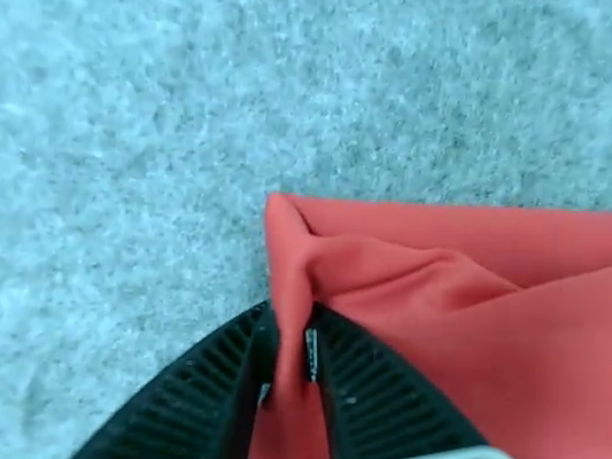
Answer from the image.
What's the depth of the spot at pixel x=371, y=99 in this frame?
12 cm
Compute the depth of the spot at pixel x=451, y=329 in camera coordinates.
13 cm
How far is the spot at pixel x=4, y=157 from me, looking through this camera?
11 cm
